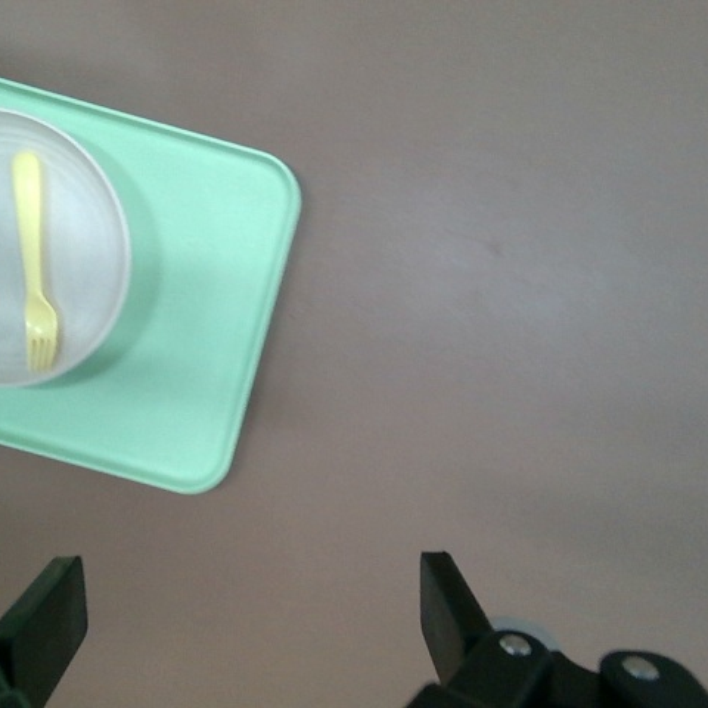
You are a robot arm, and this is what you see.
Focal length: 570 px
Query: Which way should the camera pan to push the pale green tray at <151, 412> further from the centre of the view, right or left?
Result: Right.
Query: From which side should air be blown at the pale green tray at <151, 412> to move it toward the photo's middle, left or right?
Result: Left.
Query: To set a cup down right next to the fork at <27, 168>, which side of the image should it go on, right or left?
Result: Left.
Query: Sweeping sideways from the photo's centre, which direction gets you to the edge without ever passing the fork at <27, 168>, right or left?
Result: Right.
